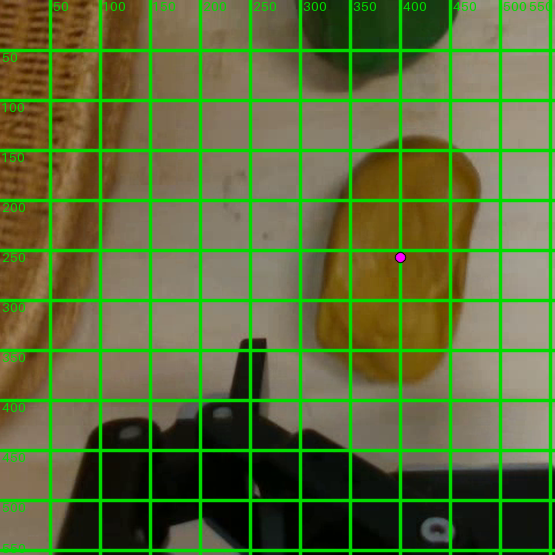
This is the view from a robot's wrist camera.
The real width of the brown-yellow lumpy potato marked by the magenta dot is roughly 5.2 cm.
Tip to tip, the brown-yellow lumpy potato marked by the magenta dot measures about 9.6 cm.
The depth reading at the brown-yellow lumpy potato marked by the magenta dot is 26.0 cm.
